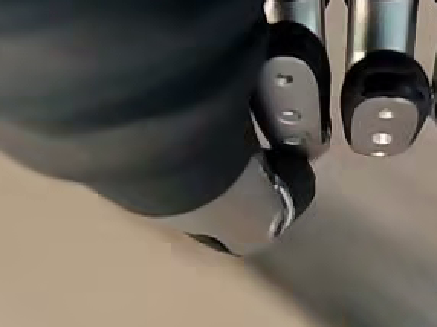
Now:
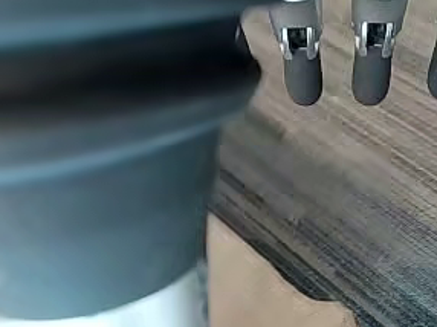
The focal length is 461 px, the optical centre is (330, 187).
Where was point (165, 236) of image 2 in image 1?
moved
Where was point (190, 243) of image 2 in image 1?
on the gripper
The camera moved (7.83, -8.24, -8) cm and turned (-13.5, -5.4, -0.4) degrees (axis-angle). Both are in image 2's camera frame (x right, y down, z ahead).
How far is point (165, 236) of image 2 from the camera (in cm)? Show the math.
Same point in image 1: it moved, so can't triangulate
Depth ≈ 6.3 cm
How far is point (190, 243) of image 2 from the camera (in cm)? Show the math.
Same point in image 1: it moves with the camera, so can't triangulate
Depth ≈ 6.7 cm
